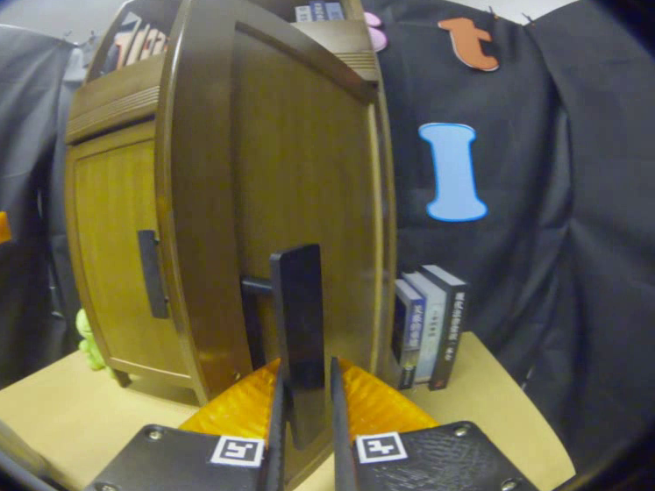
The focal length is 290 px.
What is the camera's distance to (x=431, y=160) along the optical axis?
2.257 feet

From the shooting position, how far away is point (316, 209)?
229 mm

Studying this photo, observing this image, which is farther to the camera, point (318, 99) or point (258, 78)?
point (318, 99)

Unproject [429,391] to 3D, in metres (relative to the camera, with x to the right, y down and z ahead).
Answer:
(0.224, 0.352, 0.498)

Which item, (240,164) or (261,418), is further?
(240,164)

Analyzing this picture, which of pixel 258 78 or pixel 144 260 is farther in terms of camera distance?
pixel 144 260

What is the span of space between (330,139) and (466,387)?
605 mm

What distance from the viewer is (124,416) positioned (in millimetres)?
345

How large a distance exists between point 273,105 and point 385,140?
0.197 m

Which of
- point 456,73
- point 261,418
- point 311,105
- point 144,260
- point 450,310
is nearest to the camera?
point 261,418

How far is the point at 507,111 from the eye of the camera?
64.1 centimetres

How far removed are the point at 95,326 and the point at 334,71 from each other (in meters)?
0.601

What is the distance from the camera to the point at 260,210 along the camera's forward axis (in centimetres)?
17.1

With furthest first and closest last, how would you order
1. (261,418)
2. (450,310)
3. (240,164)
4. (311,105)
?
1. (450,310)
2. (311,105)
3. (240,164)
4. (261,418)

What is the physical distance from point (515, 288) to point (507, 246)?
15.6 cm

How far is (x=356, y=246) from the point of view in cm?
29.5

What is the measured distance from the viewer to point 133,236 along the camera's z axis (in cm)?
33.8

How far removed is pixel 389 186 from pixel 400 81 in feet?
1.895

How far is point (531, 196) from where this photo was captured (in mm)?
665

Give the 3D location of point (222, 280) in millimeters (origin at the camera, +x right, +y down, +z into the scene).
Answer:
(-57, 21, 143)

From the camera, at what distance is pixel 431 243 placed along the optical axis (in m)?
0.713

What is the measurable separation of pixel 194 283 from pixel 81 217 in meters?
0.420

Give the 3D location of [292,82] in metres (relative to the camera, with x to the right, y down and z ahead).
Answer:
(-0.025, -0.149, 0.190)
